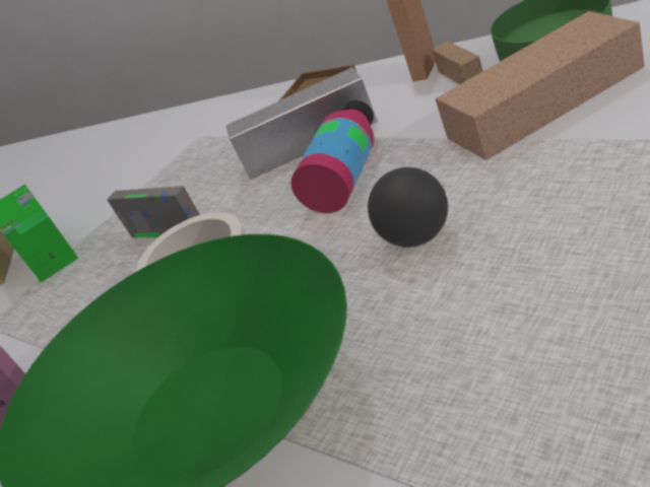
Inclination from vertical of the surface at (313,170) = 0 degrees
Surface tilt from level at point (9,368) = 90 degrees
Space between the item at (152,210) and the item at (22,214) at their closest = 0.058 meters
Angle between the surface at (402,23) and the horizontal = 90 degrees
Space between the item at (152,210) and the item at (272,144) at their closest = 0.072 meters
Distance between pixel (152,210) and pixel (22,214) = 0.132 meters
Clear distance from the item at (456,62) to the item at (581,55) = 0.058 meters
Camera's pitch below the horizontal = 33 degrees
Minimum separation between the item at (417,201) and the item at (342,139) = 0.048 meters
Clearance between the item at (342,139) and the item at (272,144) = 0.011 meters
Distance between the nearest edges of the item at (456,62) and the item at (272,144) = 0.082 meters
